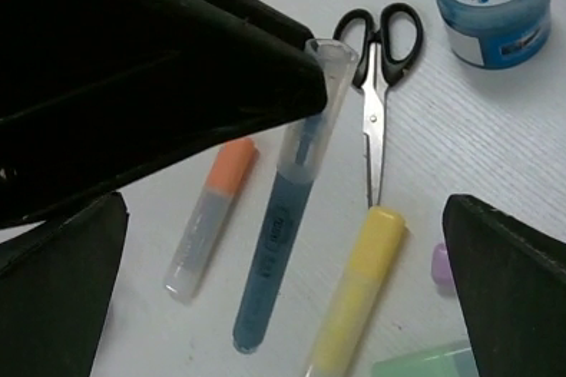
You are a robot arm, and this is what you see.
How far to the left or right of where the gripper is pointing is the orange-capped marker at [234, 161] in mm? Left by 34 mm
How far forward of the tool tip is the orange-capped marker at [234, 161], along the tool axis in mm? 158 mm
